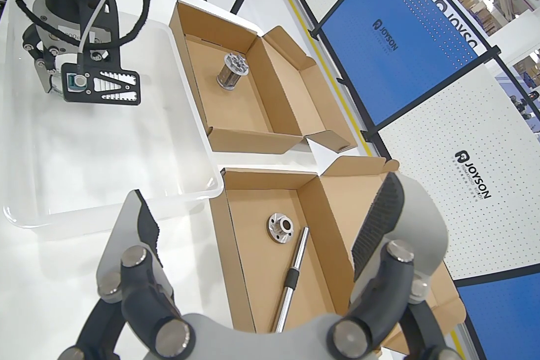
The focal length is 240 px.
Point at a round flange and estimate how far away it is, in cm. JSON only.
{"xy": [280, 229], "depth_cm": 41.3}
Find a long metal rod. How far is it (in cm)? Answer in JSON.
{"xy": [290, 278], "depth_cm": 37.1}
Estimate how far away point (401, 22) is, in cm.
205.0
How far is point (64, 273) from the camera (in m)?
0.24
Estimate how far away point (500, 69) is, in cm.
166.6
